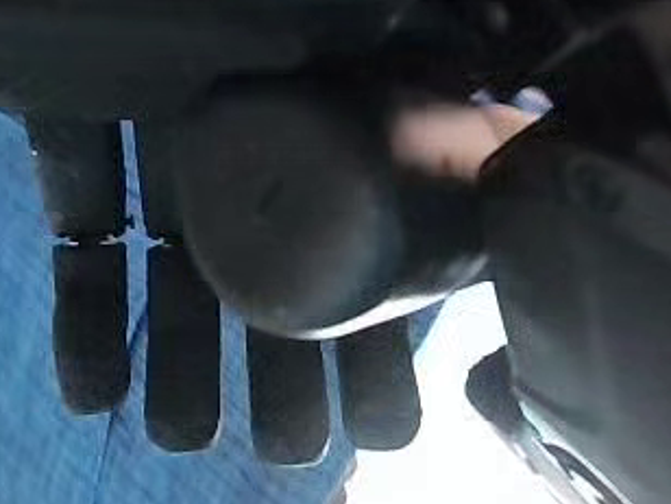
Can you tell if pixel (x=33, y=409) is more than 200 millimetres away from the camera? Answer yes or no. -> yes
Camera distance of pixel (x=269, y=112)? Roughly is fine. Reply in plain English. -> I'd say 67 millimetres.
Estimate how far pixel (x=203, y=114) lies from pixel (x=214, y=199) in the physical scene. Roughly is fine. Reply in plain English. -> I get 9 millimetres.
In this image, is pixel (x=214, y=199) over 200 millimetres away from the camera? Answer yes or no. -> no
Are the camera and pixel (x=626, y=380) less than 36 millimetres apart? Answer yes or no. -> no
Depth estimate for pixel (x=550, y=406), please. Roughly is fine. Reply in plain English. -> I'd estimate 78 millimetres.
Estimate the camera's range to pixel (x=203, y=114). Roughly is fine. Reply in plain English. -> Looks like 72 millimetres.
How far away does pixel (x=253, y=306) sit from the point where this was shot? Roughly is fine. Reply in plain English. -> Close to 72 millimetres.
